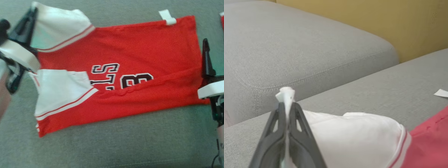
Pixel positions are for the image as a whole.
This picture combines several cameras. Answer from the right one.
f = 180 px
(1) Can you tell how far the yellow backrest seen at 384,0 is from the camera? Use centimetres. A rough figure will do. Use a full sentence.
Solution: The distance between the lens and the yellow backrest seen at 384,0 is 74 cm.
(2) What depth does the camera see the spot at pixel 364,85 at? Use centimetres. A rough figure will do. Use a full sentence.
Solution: The spot at pixel 364,85 is at a depth of 39 cm.
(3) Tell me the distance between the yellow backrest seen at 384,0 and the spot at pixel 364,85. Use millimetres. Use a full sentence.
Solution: The distance separating the yellow backrest seen at 384,0 and the spot at pixel 364,85 is roughly 481 mm.
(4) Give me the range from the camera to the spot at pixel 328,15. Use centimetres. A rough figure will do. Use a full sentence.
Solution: The spot at pixel 328,15 has a depth from the camera of 97 cm.
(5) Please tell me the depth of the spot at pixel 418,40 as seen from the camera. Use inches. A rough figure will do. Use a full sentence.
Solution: The estimated depth of the spot at pixel 418,40 from the camera is 28 in.
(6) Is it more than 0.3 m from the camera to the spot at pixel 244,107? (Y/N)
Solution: Y
